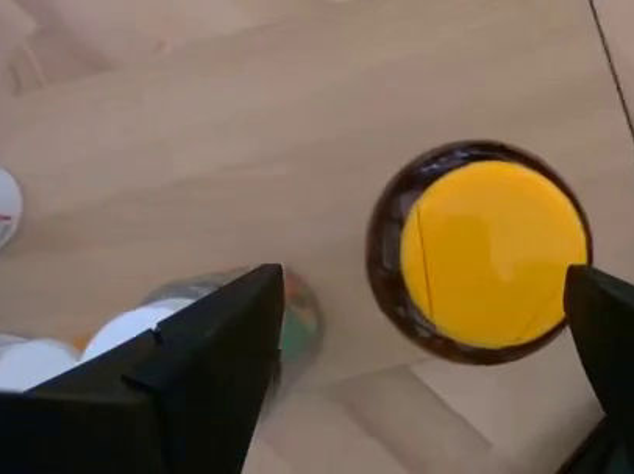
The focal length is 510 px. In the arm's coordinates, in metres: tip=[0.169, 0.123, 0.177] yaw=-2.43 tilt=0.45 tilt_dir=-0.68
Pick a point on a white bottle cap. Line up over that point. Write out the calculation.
White bottle cap: pixel (36, 359)
Where the gripper would land: (430, 275)
Gap right in the image ≈ -0.155 m
Gap up in the image ≈ -0.039 m
Image right, in the arm's axes = (cos(yaw), sin(yaw)) = (cos(-2.43), sin(-2.43)) = (-0.757, -0.653)
Image up, in the arm's axes = (-sin(yaw), cos(yaw)) = (0.653, -0.757)
Move = gap right × image right + gap up × image up = -0.155 × (-0.757, -0.653) + (-0.039) × (0.653, -0.757) = (0.092, 0.131) m
Target = tip + move = (0.169, 0.123) + (0.092, 0.131) = (0.261, 0.254) m
Length of the move = √(0.092² + 0.131²) = 0.160 m
Lined up to begin with (within 0.02 m)? 0.160 ≥ 0.02, so no
